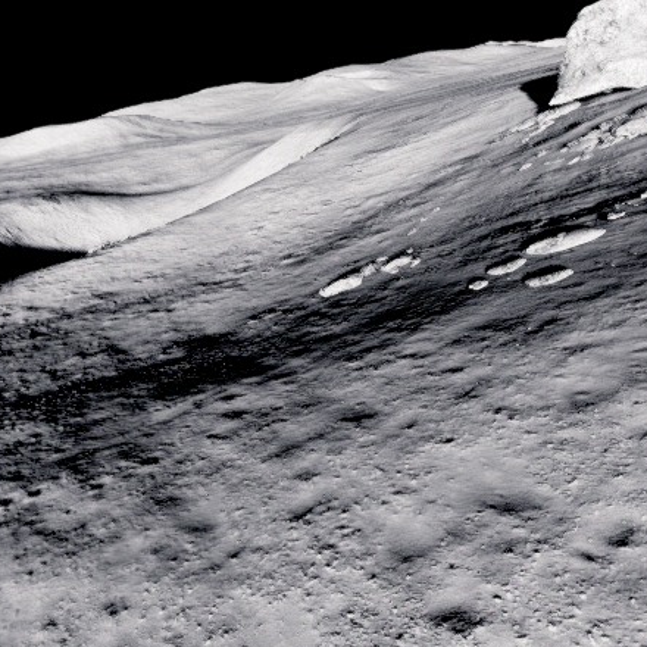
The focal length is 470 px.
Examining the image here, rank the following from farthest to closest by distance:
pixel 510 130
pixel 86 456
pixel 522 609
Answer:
pixel 510 130 → pixel 86 456 → pixel 522 609

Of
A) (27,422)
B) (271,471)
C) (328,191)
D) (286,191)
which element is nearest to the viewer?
(271,471)

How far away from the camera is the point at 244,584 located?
7.50 meters

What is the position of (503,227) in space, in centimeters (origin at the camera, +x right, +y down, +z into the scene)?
(713, -380, 1969)

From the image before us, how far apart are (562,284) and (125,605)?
12.4m

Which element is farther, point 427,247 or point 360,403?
point 427,247

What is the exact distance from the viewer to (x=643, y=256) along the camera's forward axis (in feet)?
40.8

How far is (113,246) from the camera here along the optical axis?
162 ft

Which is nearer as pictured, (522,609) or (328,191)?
(522,609)

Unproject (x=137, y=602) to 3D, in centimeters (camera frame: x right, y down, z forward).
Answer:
(-332, 495, 786)

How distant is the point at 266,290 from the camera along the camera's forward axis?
26872 millimetres

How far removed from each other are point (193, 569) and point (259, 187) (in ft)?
162

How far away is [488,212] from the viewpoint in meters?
22.5

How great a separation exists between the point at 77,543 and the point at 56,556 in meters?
0.47

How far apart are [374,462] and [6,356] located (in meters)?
28.0

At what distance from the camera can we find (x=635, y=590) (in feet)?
18.3

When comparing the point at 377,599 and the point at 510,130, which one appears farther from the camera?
the point at 510,130

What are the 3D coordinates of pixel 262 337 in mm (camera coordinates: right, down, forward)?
(-2541, 604, 18962)

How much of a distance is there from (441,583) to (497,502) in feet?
5.20

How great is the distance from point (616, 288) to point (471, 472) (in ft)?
20.8

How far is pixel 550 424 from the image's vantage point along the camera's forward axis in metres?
8.29

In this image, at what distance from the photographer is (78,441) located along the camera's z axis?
15.0 m

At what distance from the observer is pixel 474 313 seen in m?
13.1
